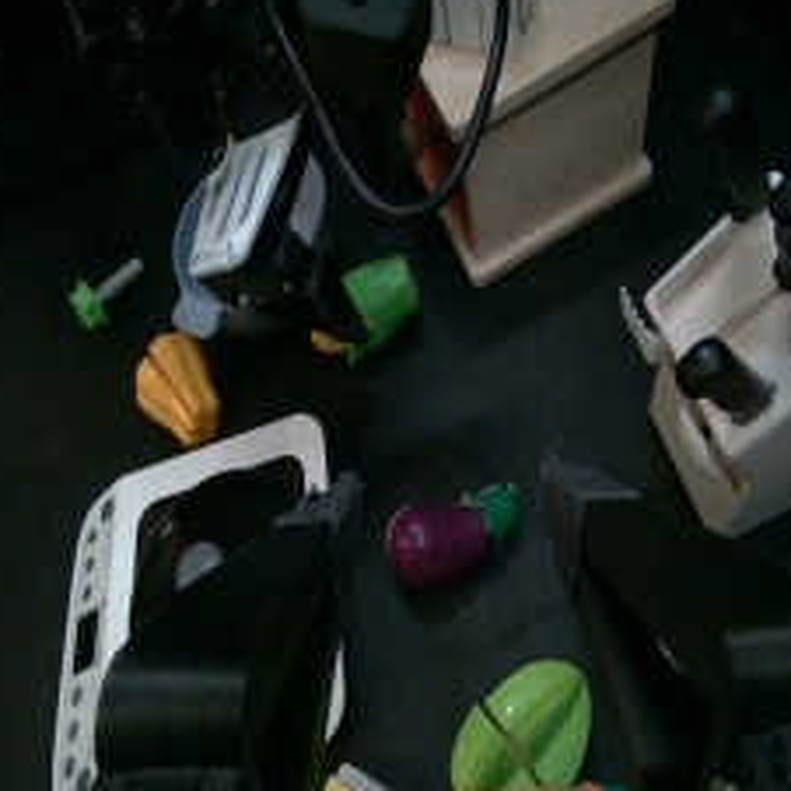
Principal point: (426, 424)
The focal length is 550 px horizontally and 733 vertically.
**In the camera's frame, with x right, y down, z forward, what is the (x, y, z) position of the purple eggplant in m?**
(0.001, 0.050, 0.304)

